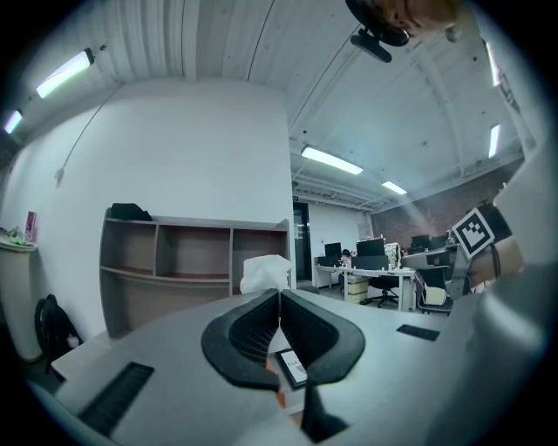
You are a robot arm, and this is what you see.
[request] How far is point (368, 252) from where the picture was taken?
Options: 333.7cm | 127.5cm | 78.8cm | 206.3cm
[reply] 206.3cm
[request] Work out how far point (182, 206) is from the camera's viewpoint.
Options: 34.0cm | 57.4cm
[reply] 57.4cm
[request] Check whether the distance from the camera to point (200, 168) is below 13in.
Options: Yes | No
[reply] No
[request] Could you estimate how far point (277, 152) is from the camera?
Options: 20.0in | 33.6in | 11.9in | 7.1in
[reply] 33.6in
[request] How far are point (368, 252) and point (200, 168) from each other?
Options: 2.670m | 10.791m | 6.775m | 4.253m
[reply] 2.670m
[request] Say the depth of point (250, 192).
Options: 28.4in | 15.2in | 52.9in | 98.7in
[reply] 28.4in
